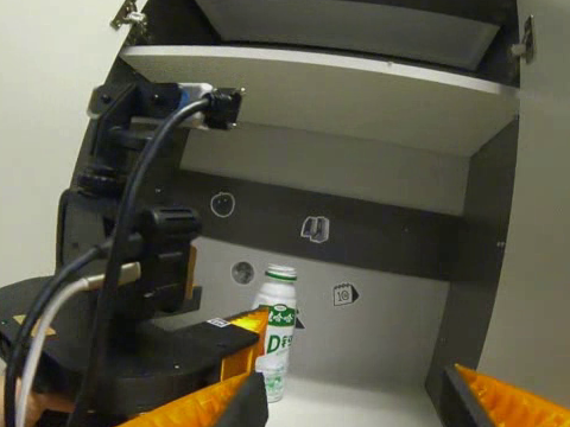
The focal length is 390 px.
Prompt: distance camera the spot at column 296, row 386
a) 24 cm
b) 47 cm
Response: b)

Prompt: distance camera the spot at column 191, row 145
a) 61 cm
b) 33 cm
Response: a)

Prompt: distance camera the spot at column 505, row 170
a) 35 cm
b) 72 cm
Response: a)

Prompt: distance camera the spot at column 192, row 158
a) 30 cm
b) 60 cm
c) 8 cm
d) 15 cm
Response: b)

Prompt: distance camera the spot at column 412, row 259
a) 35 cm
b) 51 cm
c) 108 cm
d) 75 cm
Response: b)

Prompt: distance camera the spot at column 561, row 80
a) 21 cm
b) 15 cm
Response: a)

